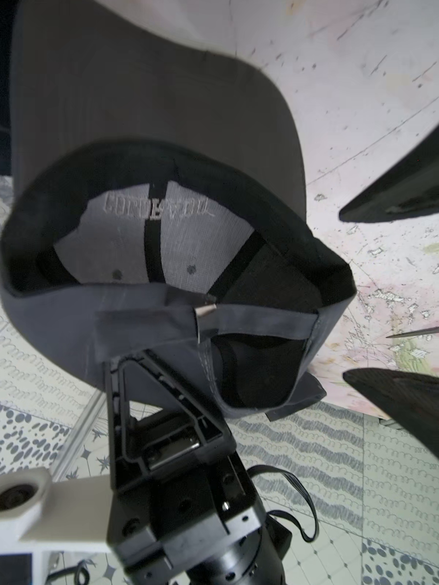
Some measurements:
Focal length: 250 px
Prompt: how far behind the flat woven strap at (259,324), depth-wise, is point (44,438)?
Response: 41.1 cm

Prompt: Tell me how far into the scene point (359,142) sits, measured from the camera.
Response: 20.6 cm

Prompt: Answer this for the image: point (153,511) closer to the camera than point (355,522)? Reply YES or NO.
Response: YES

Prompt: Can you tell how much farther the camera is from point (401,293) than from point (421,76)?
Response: 14.2 cm

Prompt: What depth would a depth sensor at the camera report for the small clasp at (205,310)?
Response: 12.8 cm

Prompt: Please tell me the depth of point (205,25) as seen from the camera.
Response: 17.9 cm

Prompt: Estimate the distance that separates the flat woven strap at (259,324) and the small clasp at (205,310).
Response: 3.3 cm

